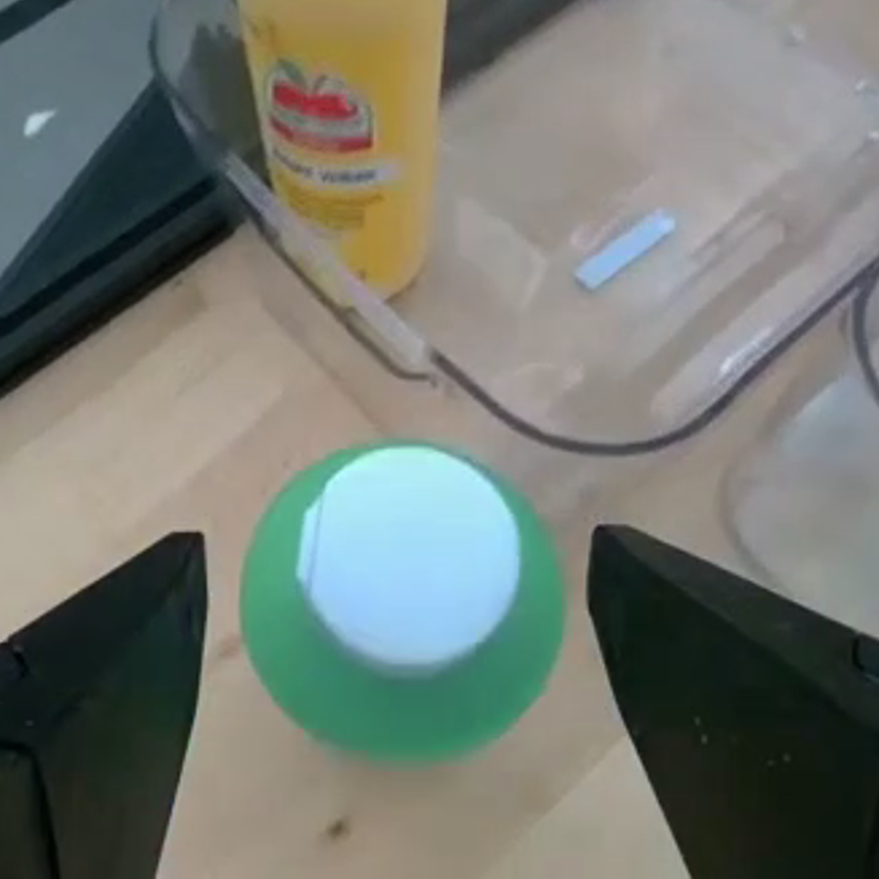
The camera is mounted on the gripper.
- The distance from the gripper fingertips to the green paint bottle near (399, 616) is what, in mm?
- 10 millimetres
